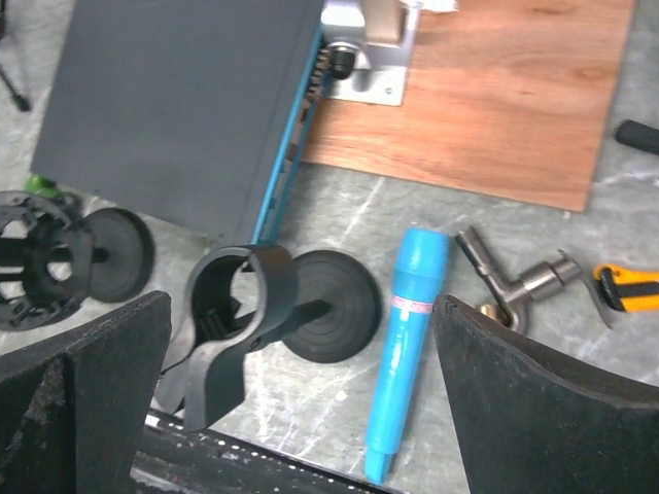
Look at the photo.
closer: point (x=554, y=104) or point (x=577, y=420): point (x=577, y=420)
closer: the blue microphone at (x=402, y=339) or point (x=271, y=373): blue microphone at (x=402, y=339)
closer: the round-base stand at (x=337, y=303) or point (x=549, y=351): point (x=549, y=351)
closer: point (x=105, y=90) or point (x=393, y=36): point (x=393, y=36)
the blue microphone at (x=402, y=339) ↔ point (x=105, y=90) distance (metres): 0.38
